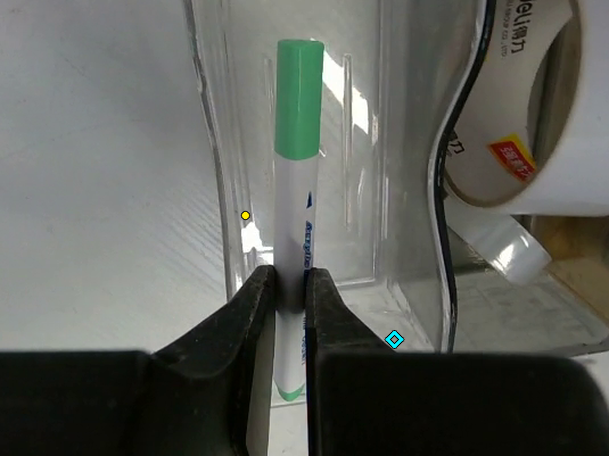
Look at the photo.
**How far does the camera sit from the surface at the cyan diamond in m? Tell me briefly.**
Looks like 0.249 meters.

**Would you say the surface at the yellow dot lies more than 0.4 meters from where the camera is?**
No.

